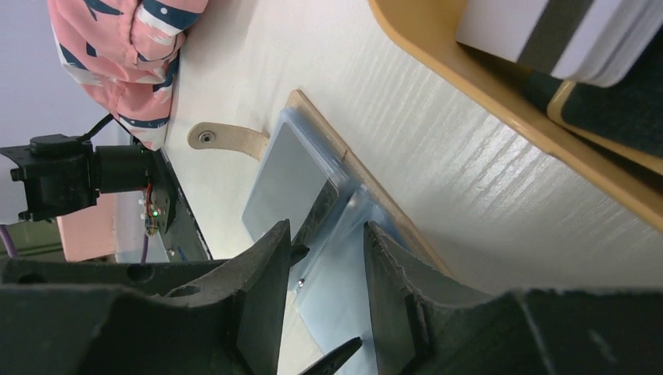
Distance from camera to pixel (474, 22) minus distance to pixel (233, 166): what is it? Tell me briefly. Looks like -176 millimetres.
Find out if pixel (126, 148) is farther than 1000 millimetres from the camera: no
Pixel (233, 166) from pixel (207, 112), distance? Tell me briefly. Looks like 69 millimetres.
